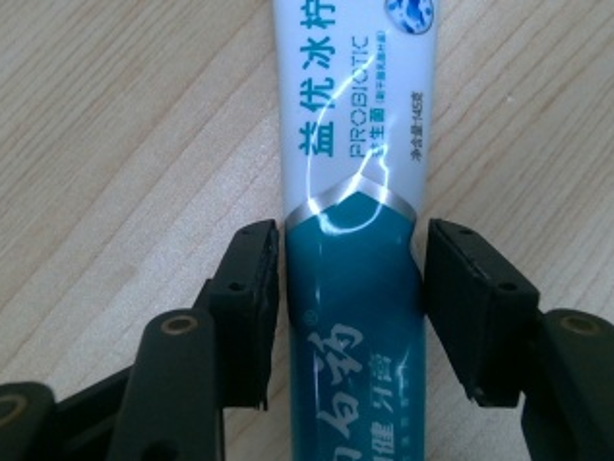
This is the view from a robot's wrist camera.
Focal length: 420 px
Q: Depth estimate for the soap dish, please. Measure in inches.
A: not found
Q: Check: the toothpaste tube nearer than 6 inches to camera?
A: yes
Q: what depth is the spot at pixel (494, 423) at
Measure in inches.
A: about 4.6 inches
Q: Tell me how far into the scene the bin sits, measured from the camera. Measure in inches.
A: not in the image
